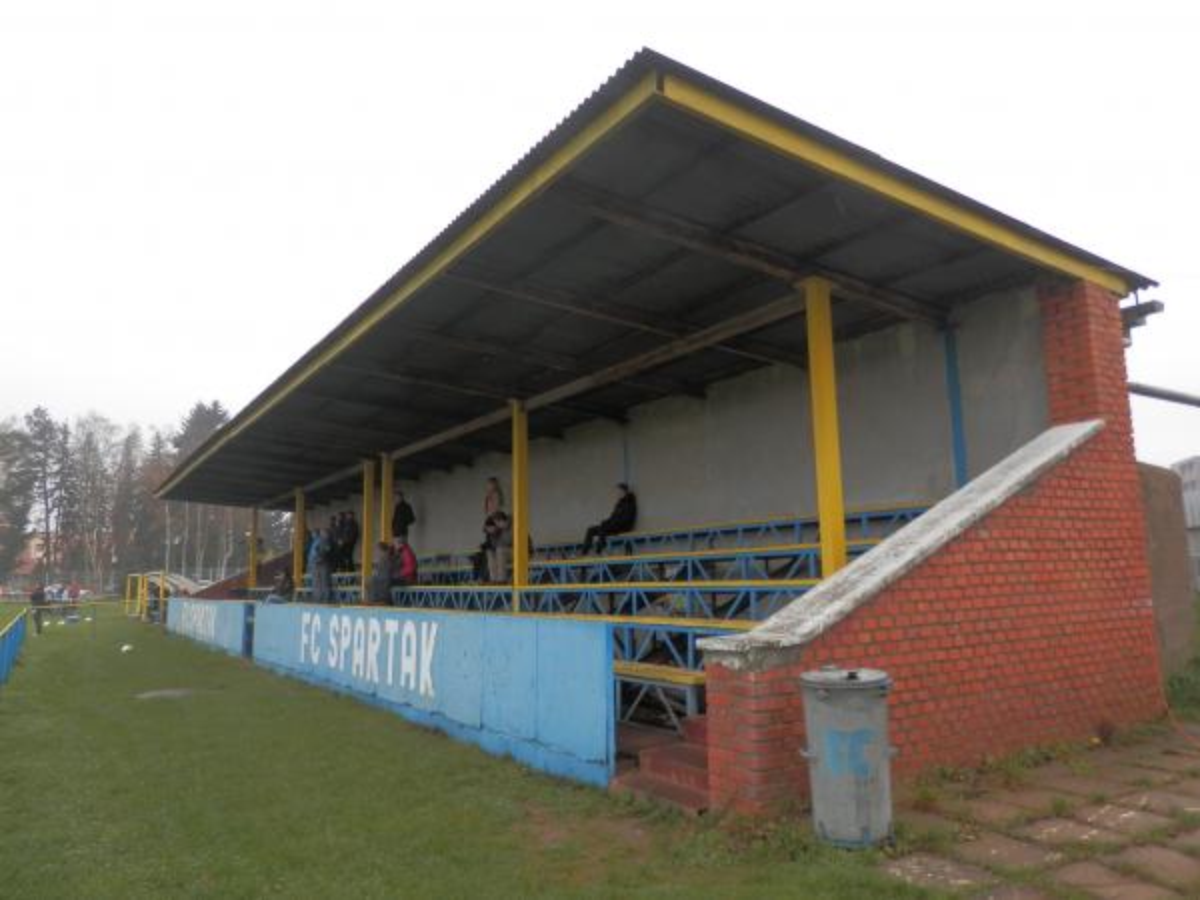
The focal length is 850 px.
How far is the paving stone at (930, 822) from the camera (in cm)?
443.0
